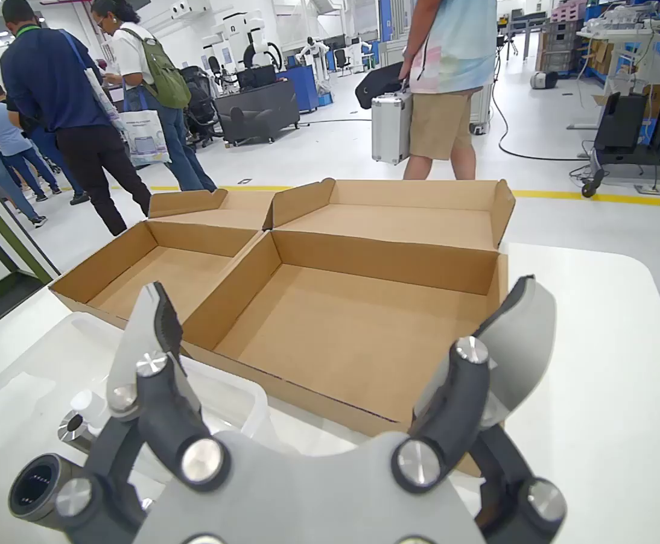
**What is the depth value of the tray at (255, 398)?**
approximately 21.6 centimeters

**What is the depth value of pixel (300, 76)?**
approximately 372.0 centimeters

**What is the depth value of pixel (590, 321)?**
approximately 30.5 centimeters

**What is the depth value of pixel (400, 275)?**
approximately 39.6 centimeters

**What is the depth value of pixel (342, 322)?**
approximately 37.0 centimeters

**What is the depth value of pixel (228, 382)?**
approximately 22.5 centimeters

